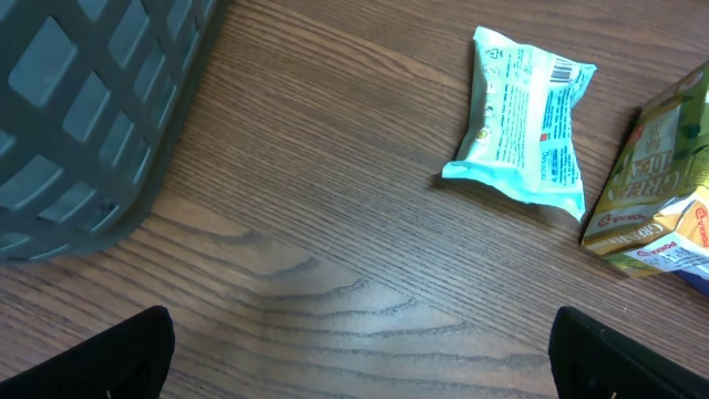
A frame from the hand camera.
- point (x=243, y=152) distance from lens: 0.226 metres
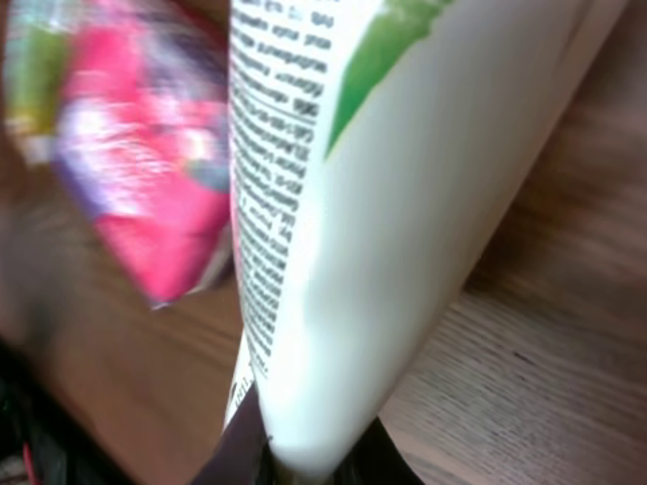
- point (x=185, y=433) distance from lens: 0.322 metres
